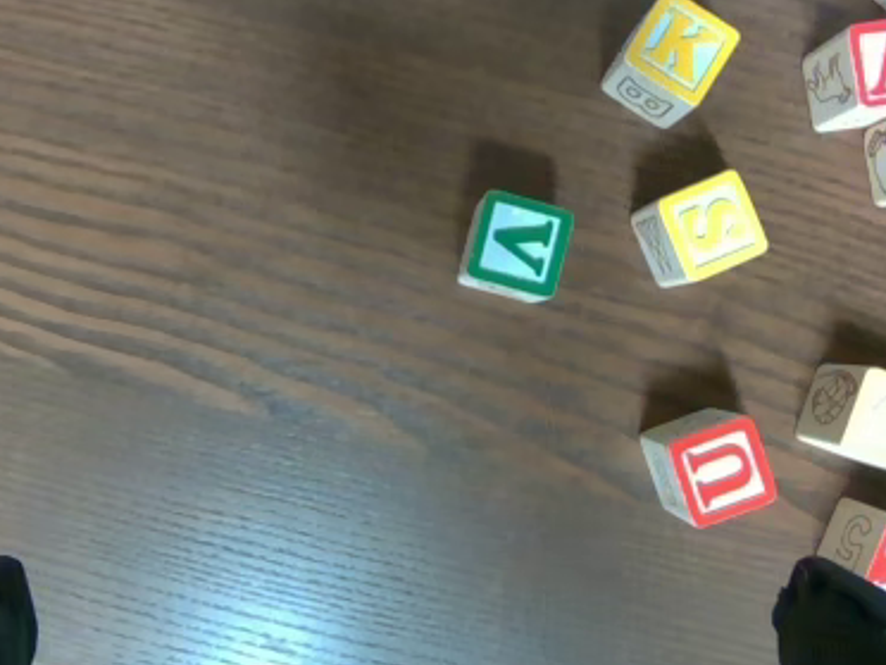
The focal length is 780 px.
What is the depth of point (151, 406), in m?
0.284
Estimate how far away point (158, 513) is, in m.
0.283
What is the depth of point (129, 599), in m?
0.282
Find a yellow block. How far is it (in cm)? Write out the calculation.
Pixel: (682, 46)
Endpoints: (644, 23), (719, 70)
Apparent size = √((719 - 644)² + (70 - 23)²) = 89 px
Physical size ≈ 3.0 cm
Distance = focal length · physical size / apparent size = 780 · 3.0 / 89 = 26.3 cm
